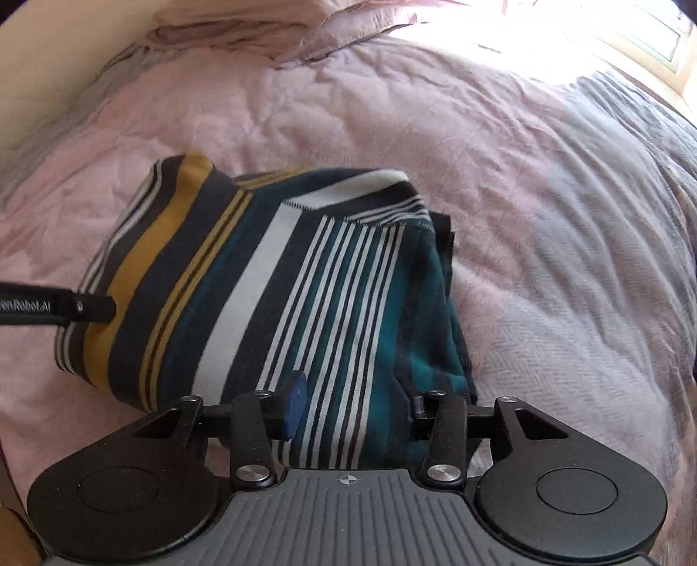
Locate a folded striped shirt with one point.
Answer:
[279, 296]

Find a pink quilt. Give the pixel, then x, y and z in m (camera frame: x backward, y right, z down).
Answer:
(544, 183), at (-0.336, 0.239, -0.145)

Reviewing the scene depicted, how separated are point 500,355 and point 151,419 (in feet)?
0.77

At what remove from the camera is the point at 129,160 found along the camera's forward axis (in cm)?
37.6

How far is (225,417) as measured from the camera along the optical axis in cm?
8.4

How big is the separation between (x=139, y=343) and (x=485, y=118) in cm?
50.2

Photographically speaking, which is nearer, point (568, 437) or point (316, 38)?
point (568, 437)

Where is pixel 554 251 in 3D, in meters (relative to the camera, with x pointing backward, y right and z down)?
(-0.287, 0.210, -0.050)

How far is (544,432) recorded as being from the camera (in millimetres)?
71

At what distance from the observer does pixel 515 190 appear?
0.32 m

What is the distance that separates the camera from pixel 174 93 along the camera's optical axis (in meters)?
0.46

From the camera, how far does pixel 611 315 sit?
253 millimetres

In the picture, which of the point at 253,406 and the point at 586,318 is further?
the point at 586,318

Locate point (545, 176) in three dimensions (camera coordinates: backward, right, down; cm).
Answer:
(-34.4, 24.9, -16.0)

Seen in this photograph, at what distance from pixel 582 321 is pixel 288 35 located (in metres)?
0.66

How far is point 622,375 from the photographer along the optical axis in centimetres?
22.2

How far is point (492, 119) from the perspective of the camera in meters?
0.40

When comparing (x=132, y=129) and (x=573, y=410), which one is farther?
(x=132, y=129)

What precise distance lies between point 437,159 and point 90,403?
0.44 metres
